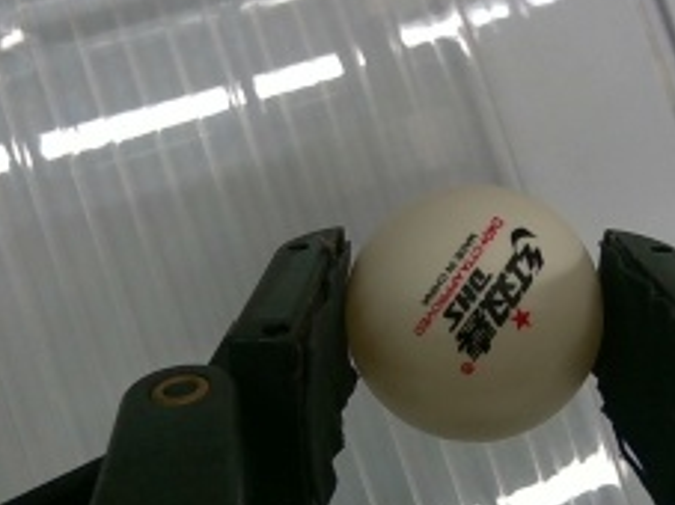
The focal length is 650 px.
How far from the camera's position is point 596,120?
6.24 inches

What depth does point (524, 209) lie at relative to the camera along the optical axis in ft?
0.262

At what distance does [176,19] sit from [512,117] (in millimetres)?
85

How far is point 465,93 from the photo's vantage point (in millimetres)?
159

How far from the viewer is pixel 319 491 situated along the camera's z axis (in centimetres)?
7.7

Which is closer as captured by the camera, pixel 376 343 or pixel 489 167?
pixel 376 343

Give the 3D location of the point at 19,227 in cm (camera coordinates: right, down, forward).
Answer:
(-7.3, -0.6, 15.8)

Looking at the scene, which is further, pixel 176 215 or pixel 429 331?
pixel 176 215

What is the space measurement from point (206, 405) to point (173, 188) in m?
0.101

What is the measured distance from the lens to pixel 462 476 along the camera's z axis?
155 mm

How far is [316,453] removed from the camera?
75mm

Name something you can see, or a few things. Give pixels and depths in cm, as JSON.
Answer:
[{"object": "white ball", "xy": [474, 313], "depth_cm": 7.4}]

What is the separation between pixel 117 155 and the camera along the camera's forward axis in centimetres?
15.9

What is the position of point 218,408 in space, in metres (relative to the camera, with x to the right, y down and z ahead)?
(-0.012, 0.016, 0.066)

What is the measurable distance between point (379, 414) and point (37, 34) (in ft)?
0.399

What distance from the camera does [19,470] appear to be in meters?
0.156

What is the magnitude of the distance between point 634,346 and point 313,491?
0.043m
